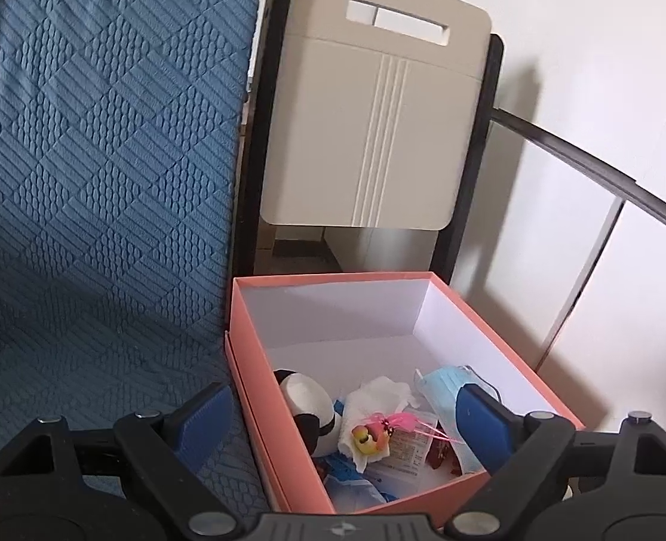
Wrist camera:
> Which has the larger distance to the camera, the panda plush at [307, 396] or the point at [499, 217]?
point at [499, 217]
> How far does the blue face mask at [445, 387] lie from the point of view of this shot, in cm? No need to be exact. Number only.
54
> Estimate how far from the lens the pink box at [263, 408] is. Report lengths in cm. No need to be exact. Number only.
43
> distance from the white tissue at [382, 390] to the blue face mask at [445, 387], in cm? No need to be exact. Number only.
9
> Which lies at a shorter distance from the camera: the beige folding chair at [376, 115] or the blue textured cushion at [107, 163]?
blue textured cushion
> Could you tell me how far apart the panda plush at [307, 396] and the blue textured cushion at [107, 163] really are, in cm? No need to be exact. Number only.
34
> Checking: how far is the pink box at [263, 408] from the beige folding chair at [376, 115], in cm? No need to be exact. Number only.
38
